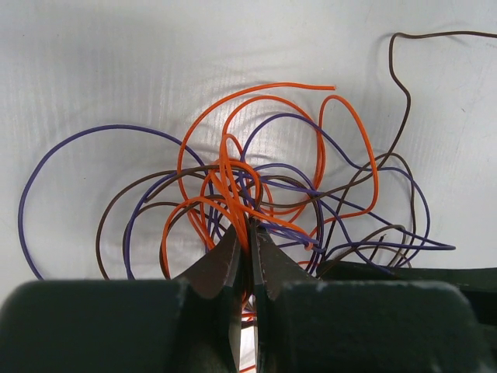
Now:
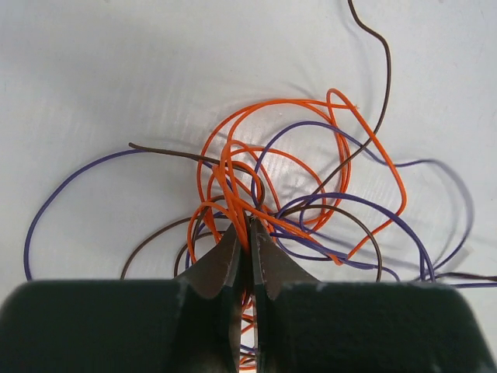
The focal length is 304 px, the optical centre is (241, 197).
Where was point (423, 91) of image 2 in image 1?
out of view
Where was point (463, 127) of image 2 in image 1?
[322, 26]
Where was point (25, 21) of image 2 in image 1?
out of view
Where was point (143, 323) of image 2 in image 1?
on the gripper
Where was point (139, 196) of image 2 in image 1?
out of view
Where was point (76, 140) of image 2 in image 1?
out of view
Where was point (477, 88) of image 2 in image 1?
out of view
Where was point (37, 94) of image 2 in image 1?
out of view
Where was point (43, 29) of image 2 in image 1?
out of view
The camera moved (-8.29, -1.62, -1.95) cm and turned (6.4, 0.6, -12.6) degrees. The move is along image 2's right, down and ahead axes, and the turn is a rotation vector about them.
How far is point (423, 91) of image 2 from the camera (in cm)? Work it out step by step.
Same point in image 1: out of view, so can't triangulate
Depth ≈ 17.5 cm
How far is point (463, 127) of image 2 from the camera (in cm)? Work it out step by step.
Same point in image 1: (322, 26)
Lens distortion: too large to triangulate
Depth ≈ 18.5 cm
